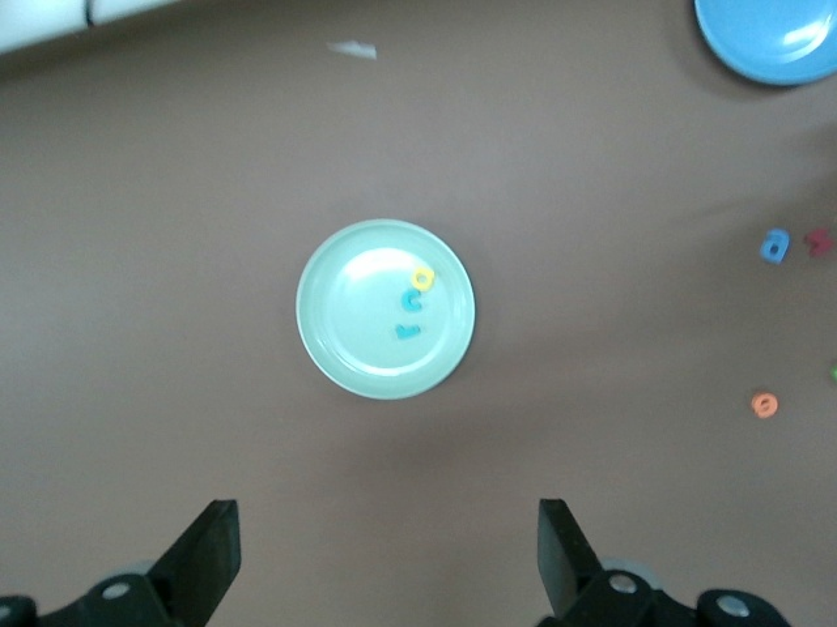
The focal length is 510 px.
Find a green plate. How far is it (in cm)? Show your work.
Pixel: (385, 294)
Opposite edges: (385, 220), (385, 399)
Apparent size = 399 − 220 = 179 px
True size ≈ 20.0 cm
Depth = focal length × true size ÷ apparent size = 510 × 20.0 ÷ 179 = 57.0 cm
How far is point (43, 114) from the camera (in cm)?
57.9
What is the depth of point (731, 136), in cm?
54.9
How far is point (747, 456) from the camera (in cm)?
58.6
